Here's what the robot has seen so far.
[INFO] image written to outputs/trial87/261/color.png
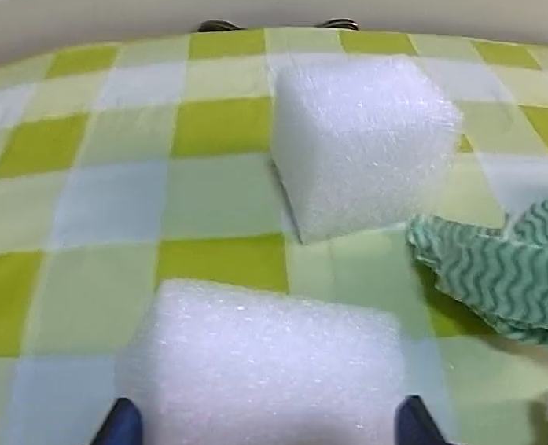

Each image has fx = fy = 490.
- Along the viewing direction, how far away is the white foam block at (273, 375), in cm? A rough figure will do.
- Approx. 12 centimetres
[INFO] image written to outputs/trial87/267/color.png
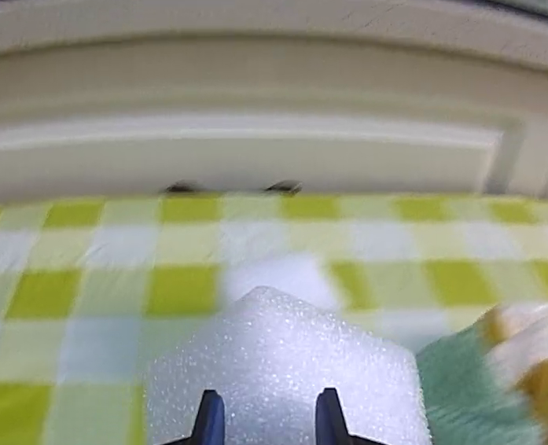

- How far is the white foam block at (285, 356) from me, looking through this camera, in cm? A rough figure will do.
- Approx. 15 centimetres
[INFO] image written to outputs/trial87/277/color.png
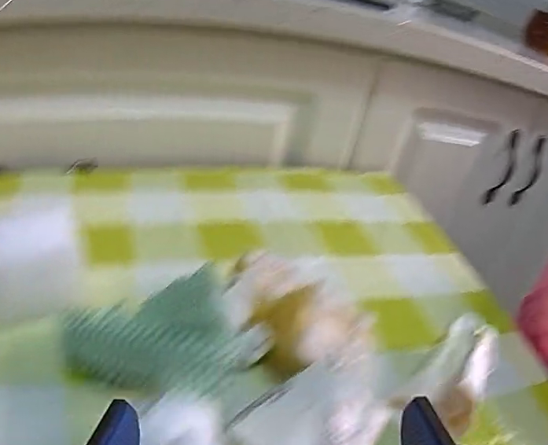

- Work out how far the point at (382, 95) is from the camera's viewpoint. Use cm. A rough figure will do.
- Approx. 55 centimetres
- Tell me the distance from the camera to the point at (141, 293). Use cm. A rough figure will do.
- Approx. 34 centimetres
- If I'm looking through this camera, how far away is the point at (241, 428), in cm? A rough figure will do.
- Approx. 24 centimetres
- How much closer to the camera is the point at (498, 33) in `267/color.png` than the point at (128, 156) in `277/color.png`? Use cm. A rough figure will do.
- 13 centimetres
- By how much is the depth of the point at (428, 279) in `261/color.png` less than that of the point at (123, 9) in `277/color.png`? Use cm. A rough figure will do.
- 19 centimetres
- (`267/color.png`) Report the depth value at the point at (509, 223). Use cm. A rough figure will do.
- Approx. 46 centimetres
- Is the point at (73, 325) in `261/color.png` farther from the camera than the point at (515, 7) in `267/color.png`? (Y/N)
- N
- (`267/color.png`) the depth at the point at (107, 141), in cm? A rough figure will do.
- Approx. 44 centimetres
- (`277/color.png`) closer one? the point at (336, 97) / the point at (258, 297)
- The point at (258, 297)
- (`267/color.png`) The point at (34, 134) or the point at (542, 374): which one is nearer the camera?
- The point at (542, 374)
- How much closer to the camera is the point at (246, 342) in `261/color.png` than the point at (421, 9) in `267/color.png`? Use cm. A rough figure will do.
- 25 centimetres
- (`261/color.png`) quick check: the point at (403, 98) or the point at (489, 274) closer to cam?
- The point at (489, 274)
